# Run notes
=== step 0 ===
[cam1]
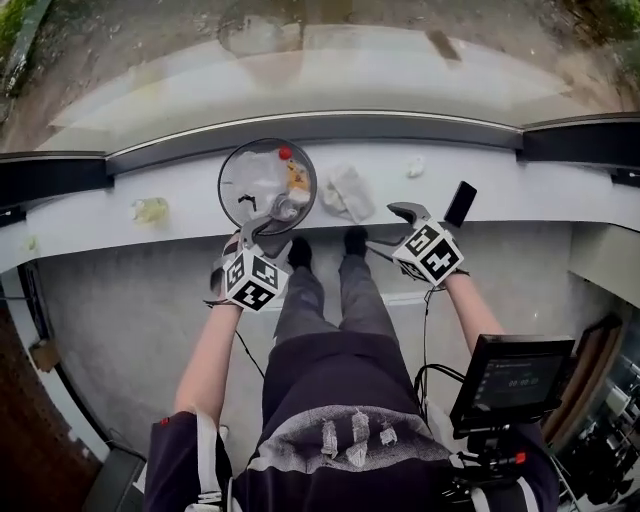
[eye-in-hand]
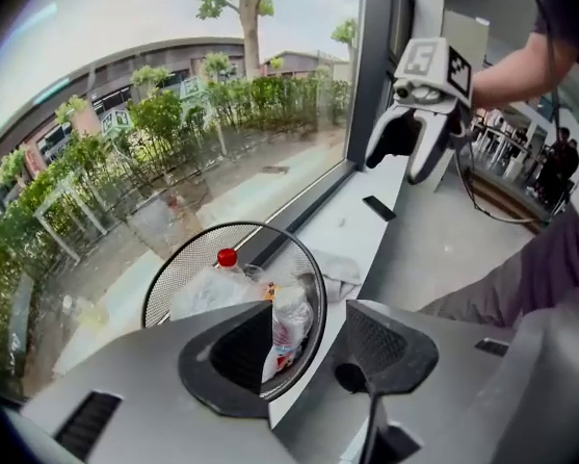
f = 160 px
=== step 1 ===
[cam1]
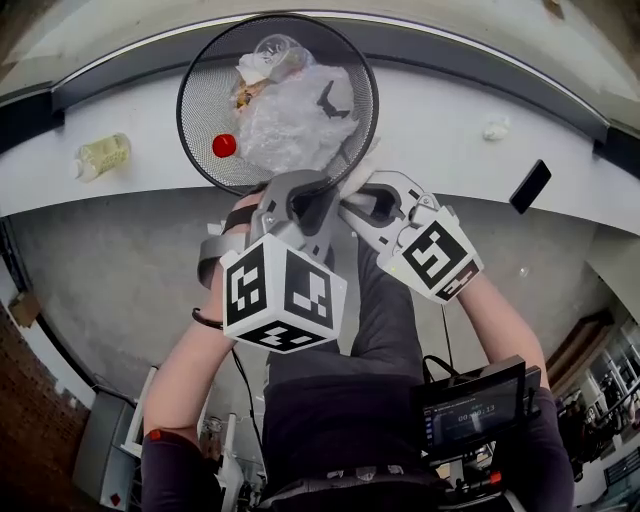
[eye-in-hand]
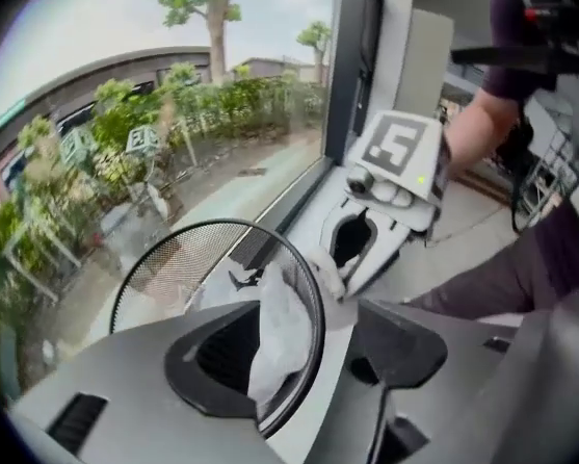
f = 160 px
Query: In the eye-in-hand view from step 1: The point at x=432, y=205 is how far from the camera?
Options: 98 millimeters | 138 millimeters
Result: 98 millimeters
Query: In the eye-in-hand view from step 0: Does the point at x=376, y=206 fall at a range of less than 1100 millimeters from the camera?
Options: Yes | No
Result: Yes
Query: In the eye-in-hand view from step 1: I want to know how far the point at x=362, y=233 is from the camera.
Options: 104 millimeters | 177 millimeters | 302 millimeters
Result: 177 millimeters
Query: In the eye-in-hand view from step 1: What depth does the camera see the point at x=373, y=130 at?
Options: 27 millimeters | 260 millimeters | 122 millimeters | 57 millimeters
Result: 122 millimeters
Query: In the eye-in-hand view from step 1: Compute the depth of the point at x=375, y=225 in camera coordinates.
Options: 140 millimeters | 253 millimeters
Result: 140 millimeters
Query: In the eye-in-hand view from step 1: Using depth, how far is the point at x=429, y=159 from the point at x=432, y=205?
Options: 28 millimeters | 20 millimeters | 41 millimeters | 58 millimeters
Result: 41 millimeters
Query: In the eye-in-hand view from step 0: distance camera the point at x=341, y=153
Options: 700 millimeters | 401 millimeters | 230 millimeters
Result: 700 millimeters
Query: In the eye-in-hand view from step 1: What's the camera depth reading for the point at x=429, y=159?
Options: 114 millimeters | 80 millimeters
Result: 80 millimeters
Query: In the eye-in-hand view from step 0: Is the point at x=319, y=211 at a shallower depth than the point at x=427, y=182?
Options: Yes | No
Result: Yes
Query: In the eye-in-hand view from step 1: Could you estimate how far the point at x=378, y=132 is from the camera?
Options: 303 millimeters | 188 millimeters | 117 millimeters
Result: 117 millimeters
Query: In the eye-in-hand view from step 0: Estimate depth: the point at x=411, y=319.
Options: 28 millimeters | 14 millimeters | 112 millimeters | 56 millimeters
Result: 56 millimeters
